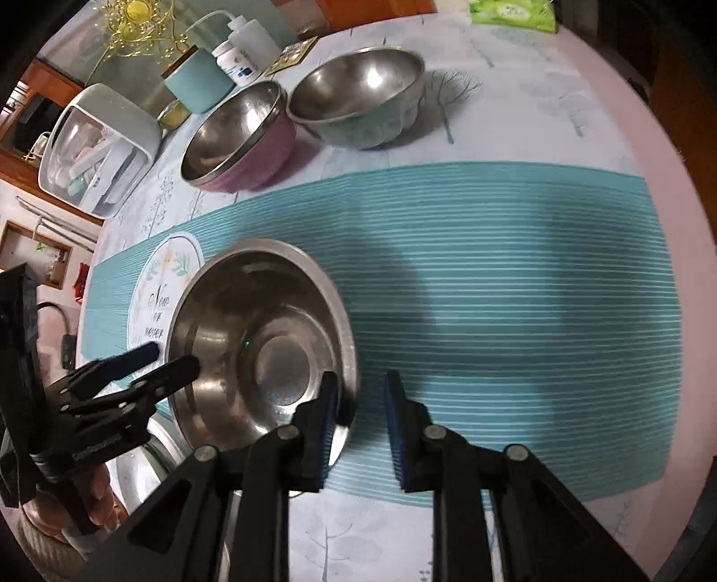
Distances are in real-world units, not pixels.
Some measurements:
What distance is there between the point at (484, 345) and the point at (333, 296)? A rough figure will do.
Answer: Close to 9 cm.
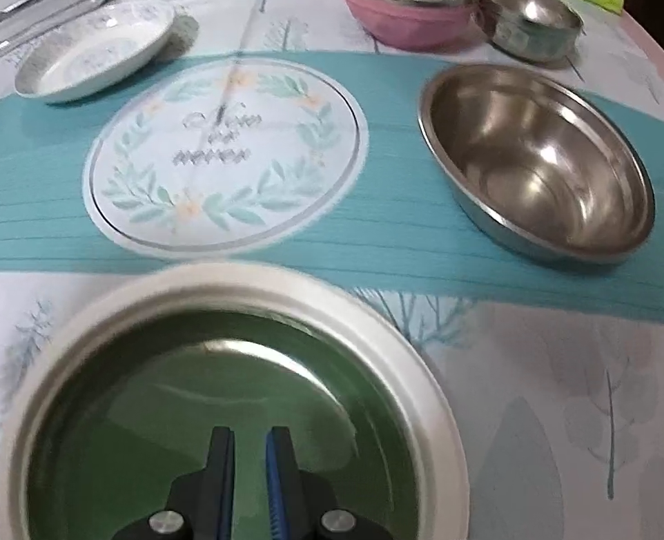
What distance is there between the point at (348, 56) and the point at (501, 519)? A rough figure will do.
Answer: Close to 34 cm.
